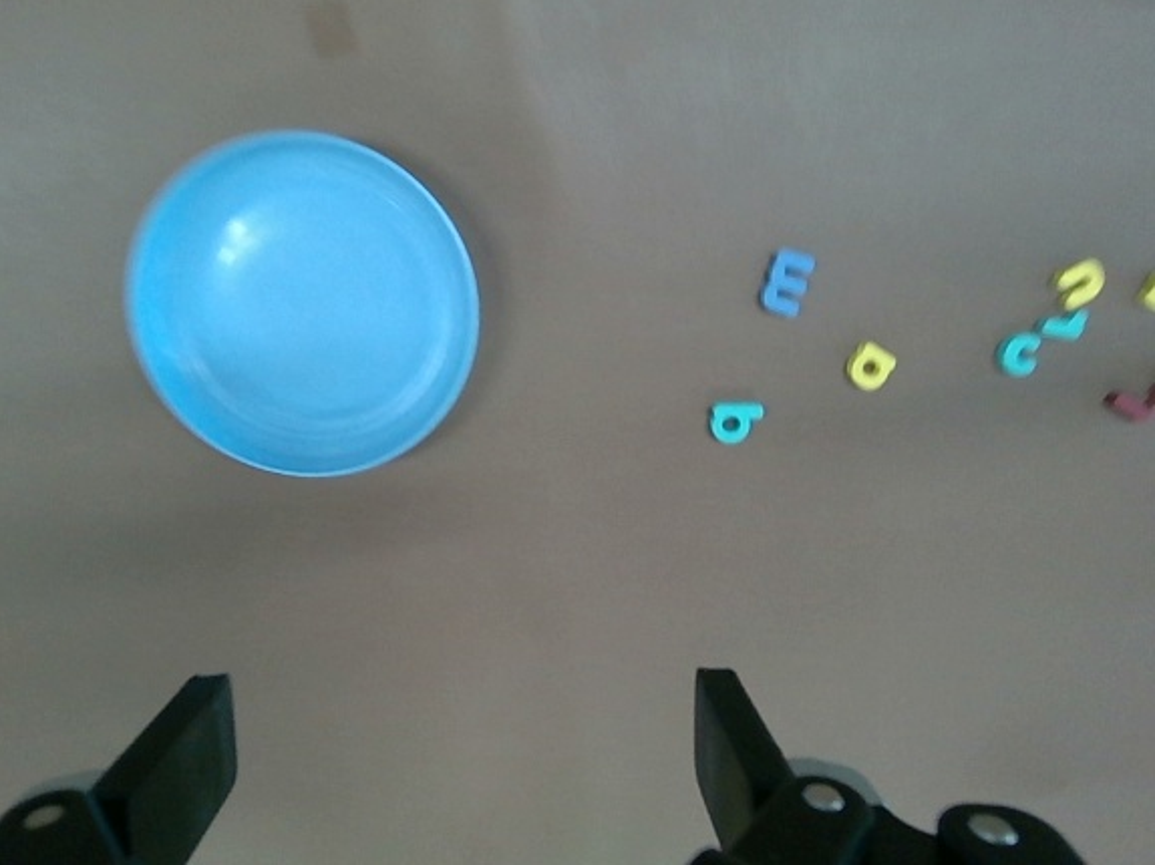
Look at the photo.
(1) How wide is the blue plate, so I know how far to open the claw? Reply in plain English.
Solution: Somewhere near 20 centimetres.
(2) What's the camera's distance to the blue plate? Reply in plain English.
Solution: I'd estimate 46 centimetres.
